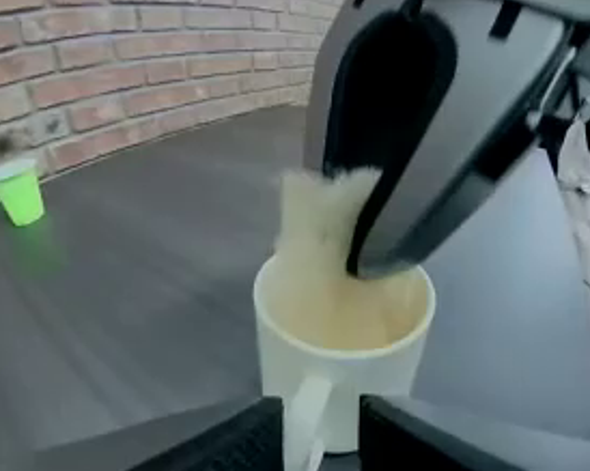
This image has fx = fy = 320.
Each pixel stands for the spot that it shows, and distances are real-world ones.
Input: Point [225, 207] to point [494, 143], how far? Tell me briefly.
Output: About 15.3 inches.
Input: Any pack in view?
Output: No.
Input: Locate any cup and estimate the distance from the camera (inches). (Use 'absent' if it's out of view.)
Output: [347, 330], 5.9 inches
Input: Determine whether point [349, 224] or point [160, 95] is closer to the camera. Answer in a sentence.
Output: It's point [349, 224].
